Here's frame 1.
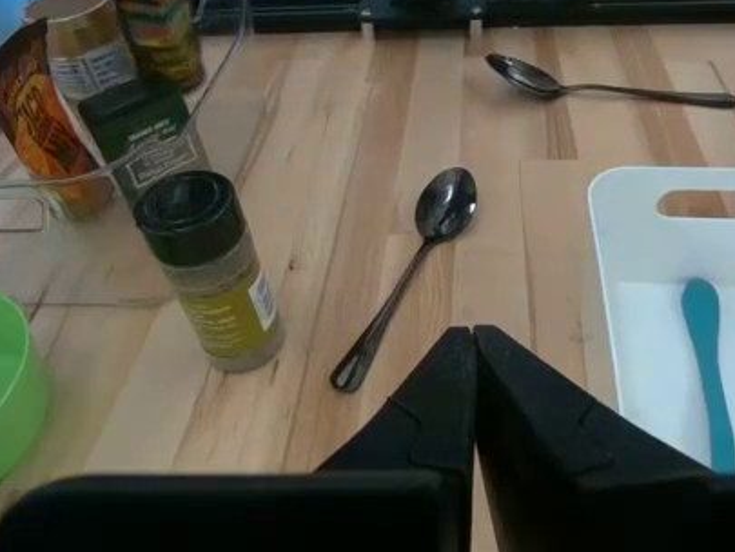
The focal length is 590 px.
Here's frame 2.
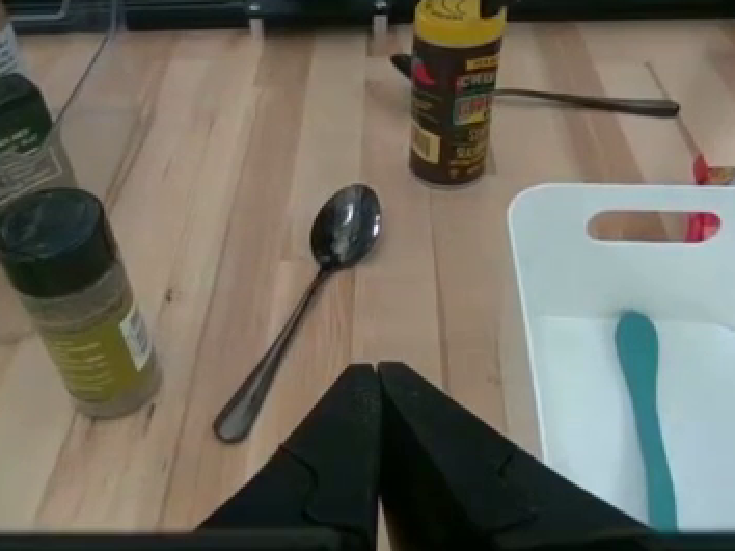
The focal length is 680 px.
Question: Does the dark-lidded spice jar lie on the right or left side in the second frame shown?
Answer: Left.

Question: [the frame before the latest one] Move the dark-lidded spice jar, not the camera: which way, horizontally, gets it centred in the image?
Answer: Right.

